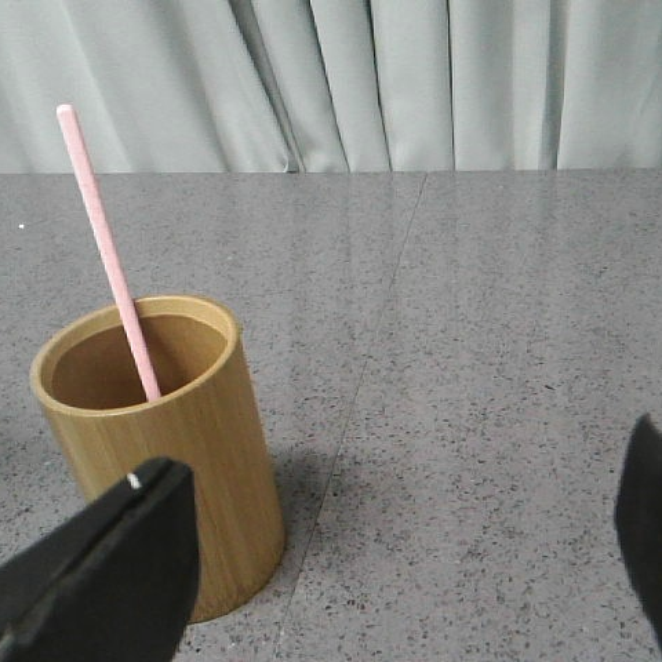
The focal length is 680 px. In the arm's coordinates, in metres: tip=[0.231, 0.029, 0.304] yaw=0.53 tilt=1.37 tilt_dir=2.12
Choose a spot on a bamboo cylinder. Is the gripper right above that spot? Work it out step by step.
Bamboo cylinder: pixel (204, 424)
Spot straight below the gripper: below the image
Gap right in the image ~ -0.084 m
Gap up in the image ~ 0.119 m
Image right, in the arm's axes = (cos(yaw), sin(yaw)) = (cos(0.53), sin(0.53)) = (0.863, 0.506)
Image up, in the arm's axes = (-sin(yaw), cos(yaw)) = (-0.506, 0.863)
Move = gap right * image right + gap up * image up = -0.084 * (0.863, 0.506) + 0.119 * (-0.506, 0.863) = (-0.133, 0.060) m
Goal = tip + move = (0.231, 0.029) + (-0.133, 0.060) = (0.098, 0.089) m
Distance to move = sqrt((-0.133)**2 + 0.060**2) = 0.146 m
Lined up (within 0.02 m)? 0.146 >= 0.02, so no
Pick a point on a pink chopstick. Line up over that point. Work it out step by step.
Pink chopstick: pixel (72, 134)
Spot straight below the gripper: below the image
Gap right in the image ~ -0.138 m
Gap up in the image ~ 0.205 m
Image right, in the arm's axes = (cos(yaw), sin(yaw)) = (cos(0.53), sin(0.53)) = (0.863, 0.506)
Image up, in the arm's axes = (-sin(yaw), cos(yaw)) = (-0.506, 0.863)
Move = gap right * image right + gap up * image up = -0.138 * (0.863, 0.506) + 0.205 * (-0.506, 0.863) = (-0.223, 0.107) m
Goal = tip + move = (0.231, 0.029) + (-0.223, 0.107) = (0.008, 0.136) m
Distance to move = sqrt((-0.223)**2 + 0.107**2) = 0.247 m
Already lined up (within 0.02 m)? 0.247 >= 0.02, so no
